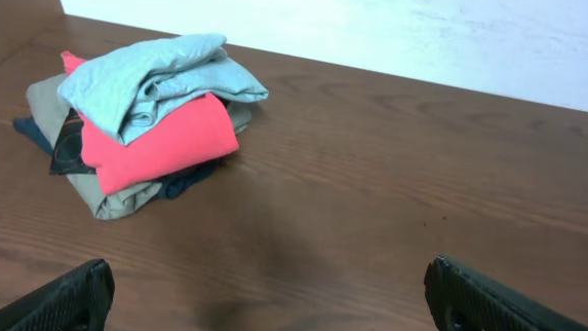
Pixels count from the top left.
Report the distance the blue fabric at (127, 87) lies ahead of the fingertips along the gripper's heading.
29 cm
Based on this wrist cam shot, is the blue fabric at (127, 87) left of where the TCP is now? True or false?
True
